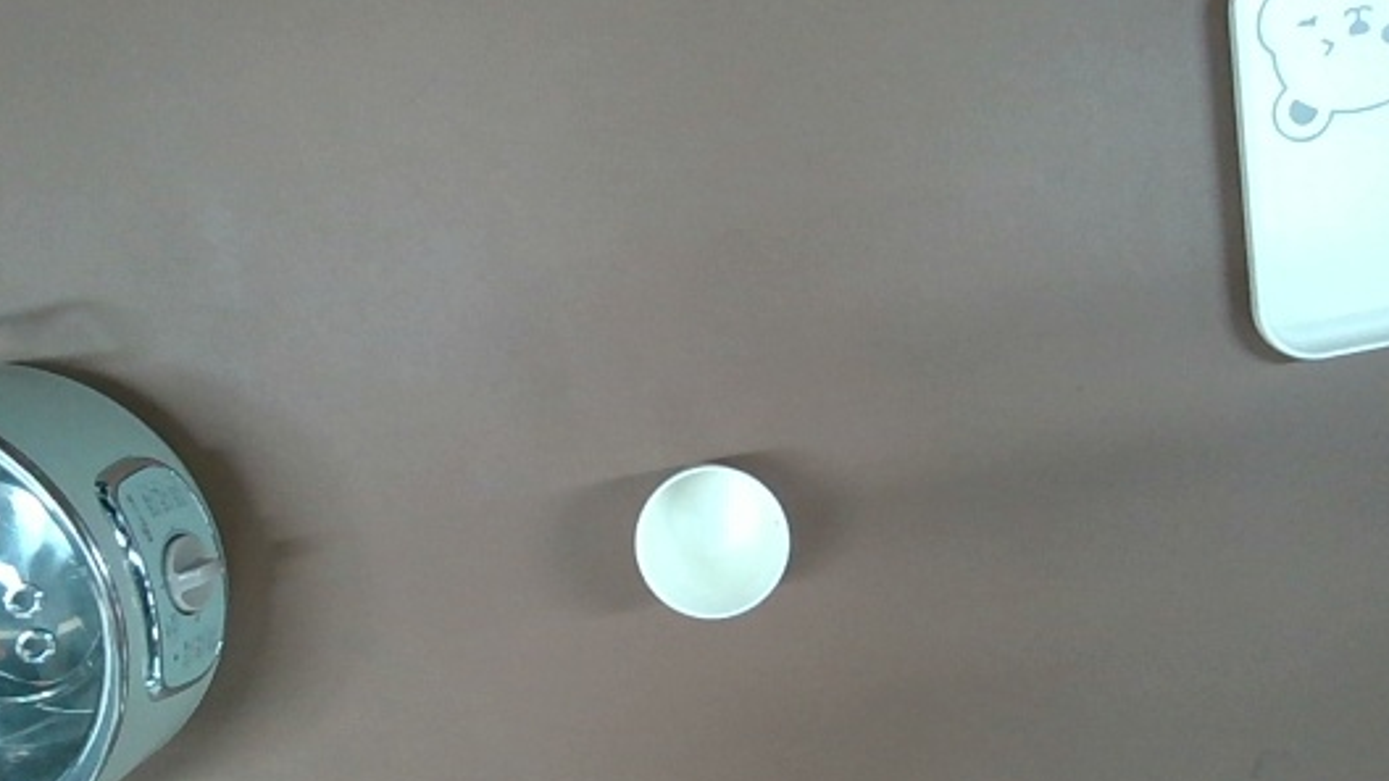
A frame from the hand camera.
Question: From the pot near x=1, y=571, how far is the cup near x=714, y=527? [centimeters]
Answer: 37.4

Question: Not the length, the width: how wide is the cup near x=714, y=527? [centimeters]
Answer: 7.6

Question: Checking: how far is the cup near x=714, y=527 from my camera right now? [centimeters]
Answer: 51.7

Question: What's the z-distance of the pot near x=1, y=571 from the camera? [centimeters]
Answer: 53.2

